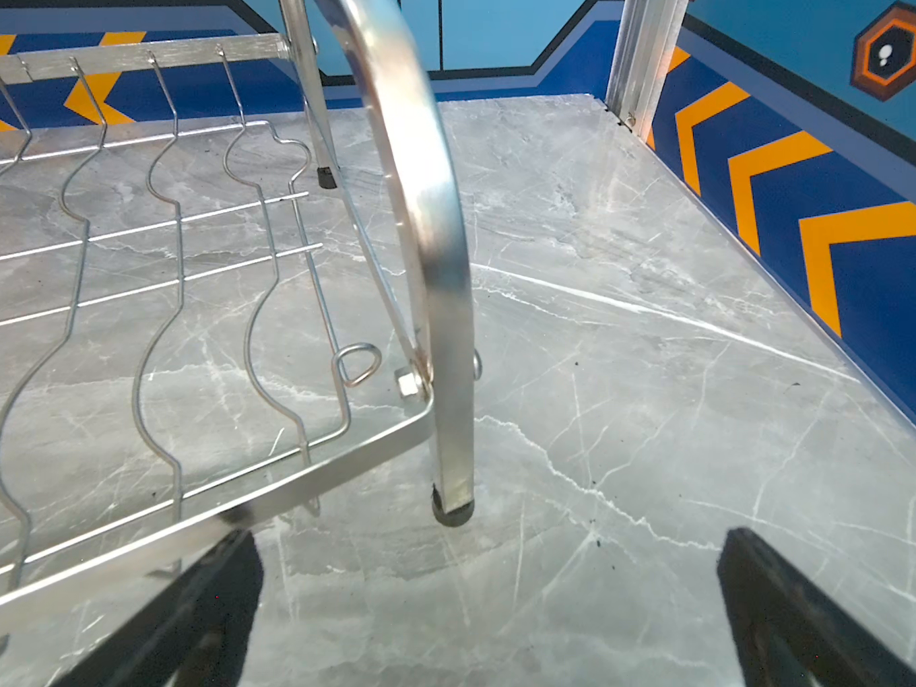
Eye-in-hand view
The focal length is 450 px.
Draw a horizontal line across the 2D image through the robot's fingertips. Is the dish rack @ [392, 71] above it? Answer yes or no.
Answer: Yes
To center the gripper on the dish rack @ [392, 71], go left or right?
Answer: Left
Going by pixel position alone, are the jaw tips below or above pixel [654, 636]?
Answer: Above
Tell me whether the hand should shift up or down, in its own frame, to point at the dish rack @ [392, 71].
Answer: Up
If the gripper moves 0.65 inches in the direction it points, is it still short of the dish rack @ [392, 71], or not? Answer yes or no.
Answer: Yes
